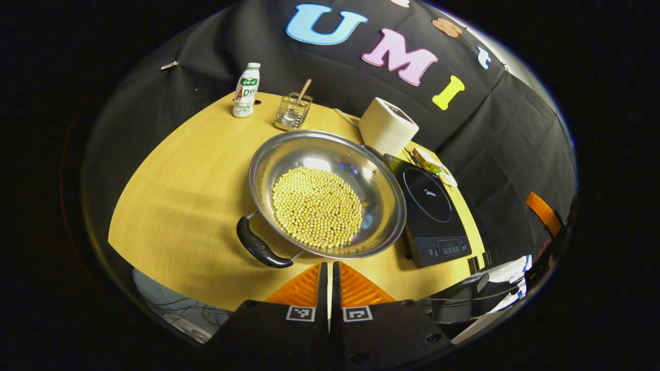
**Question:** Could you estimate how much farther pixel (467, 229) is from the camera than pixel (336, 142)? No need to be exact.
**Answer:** around 0.12 m

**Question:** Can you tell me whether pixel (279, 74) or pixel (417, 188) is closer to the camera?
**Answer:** pixel (417, 188)

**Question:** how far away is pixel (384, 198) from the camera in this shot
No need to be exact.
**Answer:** around 0.32 m

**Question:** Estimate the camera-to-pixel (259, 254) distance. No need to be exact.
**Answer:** around 0.15 m

